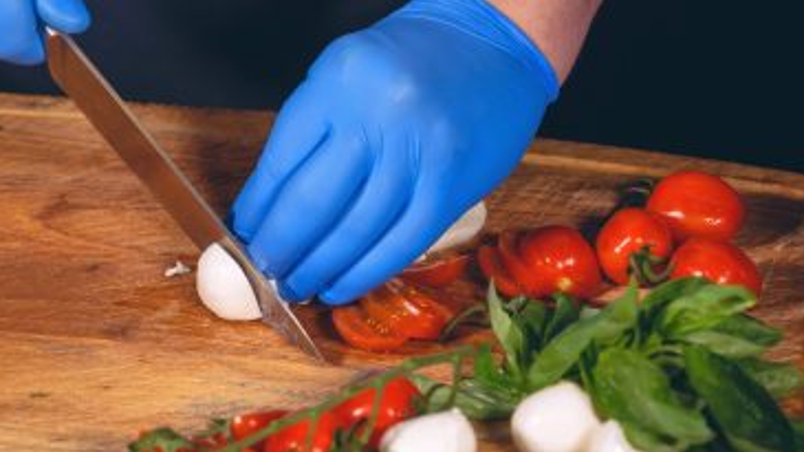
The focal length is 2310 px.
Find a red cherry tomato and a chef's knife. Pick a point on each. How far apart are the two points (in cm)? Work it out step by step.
Red cherry tomato: at (551, 263), depth ≈ 90.9 cm
Chef's knife: at (161, 175), depth ≈ 90.9 cm
Gap across the image ≈ 15.7 cm
Depth gap = 90.9 - 90.9 = 0.0 cm
Distance = √(gap across the image² + depth gap²) = √(15.7² + 0.0²) = 15.7 cm
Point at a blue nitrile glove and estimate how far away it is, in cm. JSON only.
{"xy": [390, 144], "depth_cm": 88.7}
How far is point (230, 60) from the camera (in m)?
1.133
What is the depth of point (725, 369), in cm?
79.0
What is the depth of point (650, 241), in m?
0.915
